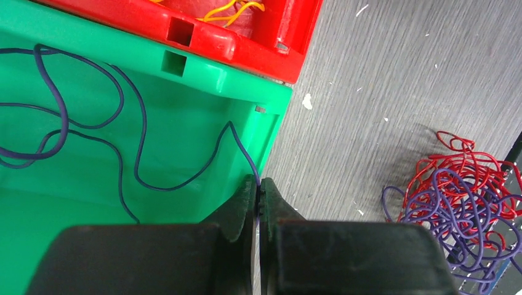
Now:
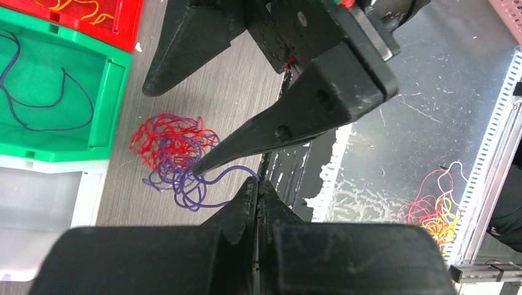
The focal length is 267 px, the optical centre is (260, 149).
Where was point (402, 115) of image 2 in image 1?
out of view
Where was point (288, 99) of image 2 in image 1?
moved
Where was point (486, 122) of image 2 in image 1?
out of view
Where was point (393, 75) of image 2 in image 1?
moved
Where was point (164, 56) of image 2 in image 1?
moved
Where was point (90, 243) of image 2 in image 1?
on the gripper
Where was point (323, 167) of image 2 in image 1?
out of view
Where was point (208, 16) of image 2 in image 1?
moved
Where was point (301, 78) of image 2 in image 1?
moved
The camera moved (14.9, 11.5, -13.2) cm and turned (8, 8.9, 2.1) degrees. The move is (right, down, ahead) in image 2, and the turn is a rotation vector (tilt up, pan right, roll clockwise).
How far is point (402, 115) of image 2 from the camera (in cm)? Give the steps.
Match in image 1: out of view, so can't triangulate
Estimated depth: about 47.1 cm
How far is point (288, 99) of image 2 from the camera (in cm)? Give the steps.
Match in image 1: it moved, so can't triangulate
Estimated depth: about 10.3 cm
